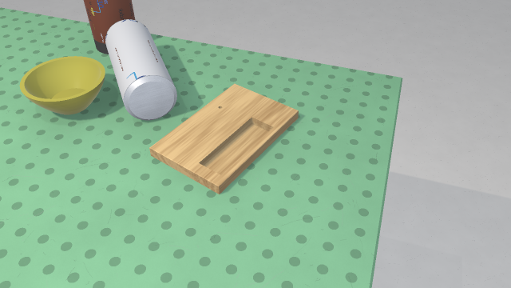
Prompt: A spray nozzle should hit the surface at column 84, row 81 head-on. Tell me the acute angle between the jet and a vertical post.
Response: 52°

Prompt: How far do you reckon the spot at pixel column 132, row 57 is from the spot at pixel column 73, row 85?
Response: 8.9 centimeters

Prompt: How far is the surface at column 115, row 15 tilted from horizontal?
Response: 90°

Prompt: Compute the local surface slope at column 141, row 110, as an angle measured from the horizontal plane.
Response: 90°

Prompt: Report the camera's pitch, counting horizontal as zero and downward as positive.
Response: 42°

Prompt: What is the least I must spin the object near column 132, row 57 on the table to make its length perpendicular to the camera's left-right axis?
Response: 22°

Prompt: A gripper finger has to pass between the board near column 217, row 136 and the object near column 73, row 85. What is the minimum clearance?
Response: 8.9 centimeters

